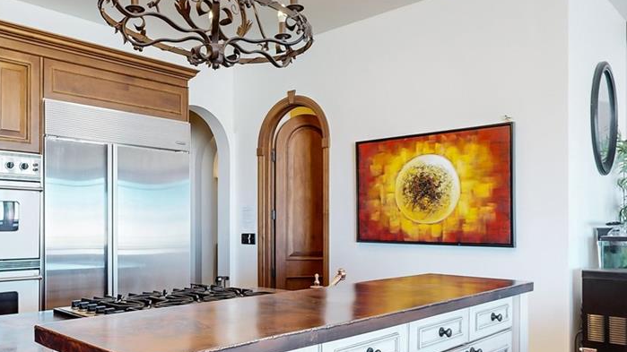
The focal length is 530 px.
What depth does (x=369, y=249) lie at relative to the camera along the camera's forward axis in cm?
436

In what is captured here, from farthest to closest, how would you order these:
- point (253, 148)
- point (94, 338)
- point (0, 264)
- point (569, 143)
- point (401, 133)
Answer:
point (253, 148), point (401, 133), point (569, 143), point (0, 264), point (94, 338)

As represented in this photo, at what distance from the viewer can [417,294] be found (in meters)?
1.92

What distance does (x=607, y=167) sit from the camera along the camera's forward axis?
4.22 metres

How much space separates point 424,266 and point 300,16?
2.51 metres

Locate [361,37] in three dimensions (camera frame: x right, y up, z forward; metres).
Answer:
(0.34, 1.13, 4.57)

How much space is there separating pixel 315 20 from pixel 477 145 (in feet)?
5.48

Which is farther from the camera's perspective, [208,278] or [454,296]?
[208,278]

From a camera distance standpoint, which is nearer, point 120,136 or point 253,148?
point 120,136

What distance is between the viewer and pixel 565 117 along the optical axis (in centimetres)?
358

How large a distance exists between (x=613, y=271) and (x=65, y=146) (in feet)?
11.6

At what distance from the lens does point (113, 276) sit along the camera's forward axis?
141 inches

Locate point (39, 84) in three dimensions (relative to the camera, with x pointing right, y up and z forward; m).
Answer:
(-1.85, 0.61, 3.35)

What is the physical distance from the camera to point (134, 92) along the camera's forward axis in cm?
394

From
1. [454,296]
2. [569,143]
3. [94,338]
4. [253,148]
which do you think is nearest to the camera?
[94,338]

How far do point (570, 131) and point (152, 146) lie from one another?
285 centimetres

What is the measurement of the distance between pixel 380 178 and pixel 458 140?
667mm

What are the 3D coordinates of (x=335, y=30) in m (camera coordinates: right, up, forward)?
(0.13, 1.23, 4.72)

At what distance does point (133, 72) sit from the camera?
393 cm

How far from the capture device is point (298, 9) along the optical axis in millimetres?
2088

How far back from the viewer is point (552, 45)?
3657 mm

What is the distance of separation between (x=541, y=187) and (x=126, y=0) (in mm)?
3163

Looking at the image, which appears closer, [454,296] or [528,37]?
[454,296]
